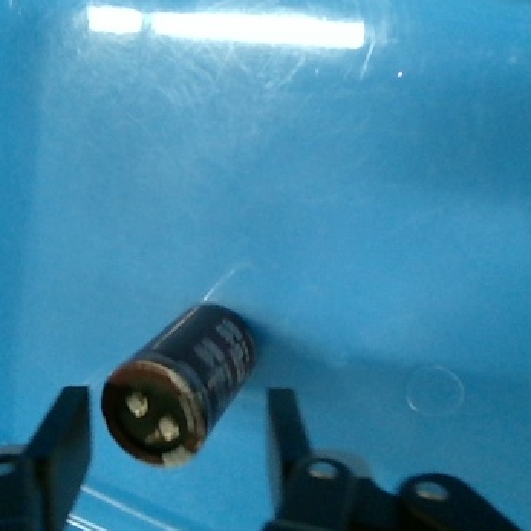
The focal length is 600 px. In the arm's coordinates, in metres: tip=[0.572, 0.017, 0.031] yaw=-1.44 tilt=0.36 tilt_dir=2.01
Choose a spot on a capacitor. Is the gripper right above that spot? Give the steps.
Capacitor: pixel (179, 381)
Going straight down, the gripper lands at: (175, 440)
Offset right in the image ≈ 0.006 m
Offset up in the image ≈ 0.024 m
Image right, in the arm's axes = (cos(yaw), sin(yaw)) = (cos(-1.44), sin(-1.44)) = (0.130, -0.991)
Image up, in the arm's axes = (-sin(yaw), cos(yaw)) = (0.991, 0.130)
Move = offset right * image right + offset up * image up = 0.006 * (0.130, -0.991) + 0.024 * (0.991, 0.130) = (0.025, -0.003) m
Target = tip + move = (0.572, 0.017) + (0.025, -0.003) = (0.597, 0.014) m
Length of the move = sqrt(0.025^2 + (-0.003)^2) = 0.025 m
Lined up (within 0.02 m)? 0.025 >= 0.02, so no
